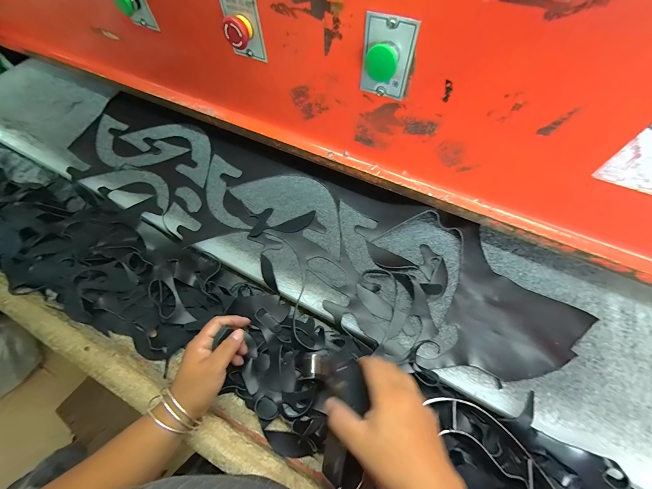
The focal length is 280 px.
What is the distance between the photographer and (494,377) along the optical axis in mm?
390

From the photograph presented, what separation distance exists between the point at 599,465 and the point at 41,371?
6.028ft

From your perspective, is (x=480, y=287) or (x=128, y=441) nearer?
(x=128, y=441)

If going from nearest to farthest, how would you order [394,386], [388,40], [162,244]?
[394,386]
[388,40]
[162,244]

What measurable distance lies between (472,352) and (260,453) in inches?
12.55

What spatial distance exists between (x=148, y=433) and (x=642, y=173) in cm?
61.9

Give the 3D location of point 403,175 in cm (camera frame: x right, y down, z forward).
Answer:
(13.1, -11.6, 46.8)

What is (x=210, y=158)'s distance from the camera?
590mm

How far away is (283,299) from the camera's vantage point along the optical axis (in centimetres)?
47.8

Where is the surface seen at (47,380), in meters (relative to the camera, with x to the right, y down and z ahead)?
(-1.235, 0.604, 1.231)

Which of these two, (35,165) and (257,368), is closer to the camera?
(257,368)

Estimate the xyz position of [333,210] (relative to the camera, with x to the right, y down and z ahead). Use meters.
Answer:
(0.014, -0.065, 0.529)

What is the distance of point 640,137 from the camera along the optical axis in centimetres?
28.3

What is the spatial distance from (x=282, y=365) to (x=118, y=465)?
0.199m

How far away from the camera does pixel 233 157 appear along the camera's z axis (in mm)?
577

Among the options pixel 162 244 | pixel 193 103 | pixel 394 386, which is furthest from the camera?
pixel 193 103

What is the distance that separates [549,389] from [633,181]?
28.4cm

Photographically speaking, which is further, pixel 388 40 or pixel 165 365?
pixel 165 365

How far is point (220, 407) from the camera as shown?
39.3cm

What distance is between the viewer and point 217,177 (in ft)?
1.863

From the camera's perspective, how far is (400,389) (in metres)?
0.290

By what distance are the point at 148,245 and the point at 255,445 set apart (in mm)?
381

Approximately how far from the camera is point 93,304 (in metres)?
0.421
